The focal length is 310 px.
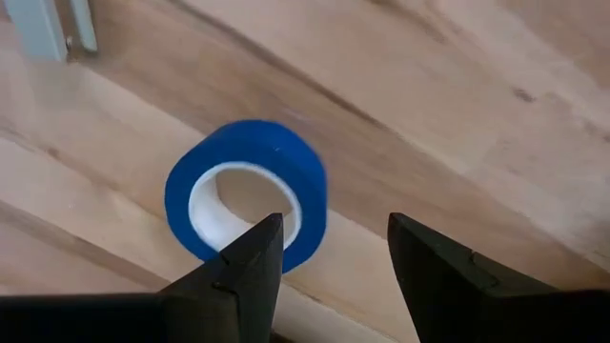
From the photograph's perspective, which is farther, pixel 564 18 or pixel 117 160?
pixel 117 160

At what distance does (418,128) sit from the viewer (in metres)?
0.136

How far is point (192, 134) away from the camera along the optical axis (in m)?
0.143

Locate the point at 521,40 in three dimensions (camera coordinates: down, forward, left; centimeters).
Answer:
(-5.2, 12.0, -8.3)

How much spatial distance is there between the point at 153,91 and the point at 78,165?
2.36 inches

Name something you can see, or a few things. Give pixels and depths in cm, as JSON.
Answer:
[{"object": "blue tape roll", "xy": [246, 194], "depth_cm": 15.0}]

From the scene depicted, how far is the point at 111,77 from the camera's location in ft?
0.443

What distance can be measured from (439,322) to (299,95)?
0.098m

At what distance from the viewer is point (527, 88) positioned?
12.7cm

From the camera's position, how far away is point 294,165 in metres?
0.115

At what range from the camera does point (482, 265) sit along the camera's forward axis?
0.067m

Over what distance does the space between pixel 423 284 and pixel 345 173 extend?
0.242ft

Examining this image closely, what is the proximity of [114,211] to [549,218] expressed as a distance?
0.222 m

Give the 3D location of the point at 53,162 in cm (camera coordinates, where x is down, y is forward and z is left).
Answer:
(-0.5, 15.5, 13.0)

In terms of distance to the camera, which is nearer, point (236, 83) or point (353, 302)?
point (236, 83)

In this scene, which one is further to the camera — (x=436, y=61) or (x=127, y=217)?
(x=127, y=217)

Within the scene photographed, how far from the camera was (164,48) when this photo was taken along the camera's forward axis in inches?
5.07

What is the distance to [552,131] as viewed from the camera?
13.3 centimetres
